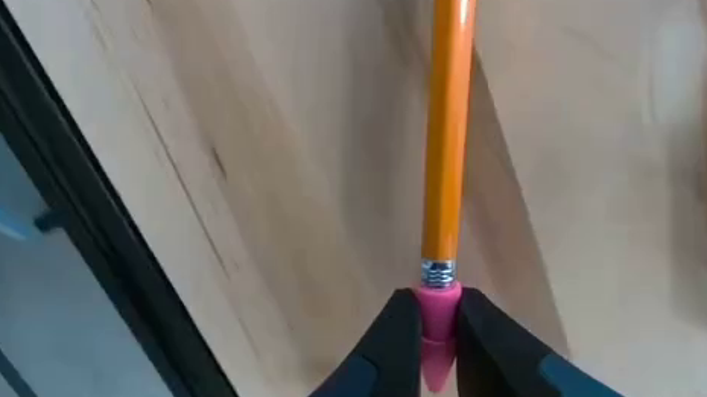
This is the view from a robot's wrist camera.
1. Can you tell me whether pixel (482, 41) or pixel (204, 117) is closer to the camera?
pixel (482, 41)
2. Where along the depth axis is pixel (525, 38), counting from the camera?
9.2 cm
3. Estimate the camera's range to pixel (269, 145).
11.4 cm
4. distance camera pixel (560, 212)
10.2 cm
5. Report the depth value at pixel (551, 99).
9.5 cm
6. Give me the depth of pixel (698, 133).
9.0 cm
